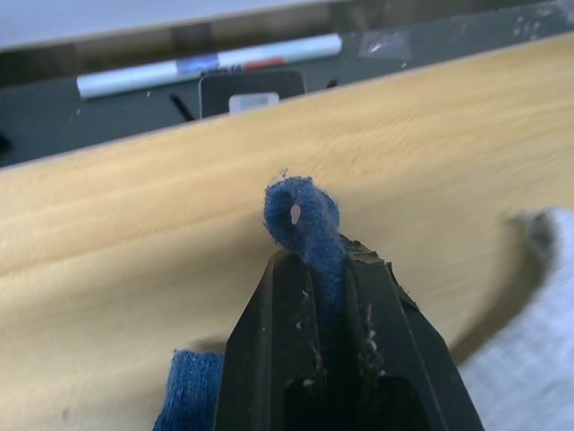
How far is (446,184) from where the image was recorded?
4.90 inches

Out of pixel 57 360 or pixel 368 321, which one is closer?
pixel 368 321

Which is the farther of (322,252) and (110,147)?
(110,147)

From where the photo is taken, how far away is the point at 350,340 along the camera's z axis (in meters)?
0.067

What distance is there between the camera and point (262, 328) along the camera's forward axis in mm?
66

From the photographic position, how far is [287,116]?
0.429 feet

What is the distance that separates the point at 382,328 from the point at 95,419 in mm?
76

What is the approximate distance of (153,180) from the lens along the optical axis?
120 millimetres

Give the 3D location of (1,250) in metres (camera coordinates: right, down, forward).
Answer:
(-0.081, 0.010, 0.110)

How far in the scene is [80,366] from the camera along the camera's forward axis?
0.098 meters

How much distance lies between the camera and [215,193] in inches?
4.70

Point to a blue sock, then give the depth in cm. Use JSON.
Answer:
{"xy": [304, 217], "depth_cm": 8.0}

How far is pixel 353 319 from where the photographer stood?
0.220ft

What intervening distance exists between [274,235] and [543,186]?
95 mm

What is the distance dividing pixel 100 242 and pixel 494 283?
4.34 inches

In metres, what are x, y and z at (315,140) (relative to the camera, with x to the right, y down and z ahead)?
(0.009, -0.024, 0.128)

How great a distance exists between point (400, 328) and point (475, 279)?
0.182ft

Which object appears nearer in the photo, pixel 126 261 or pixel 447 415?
pixel 447 415
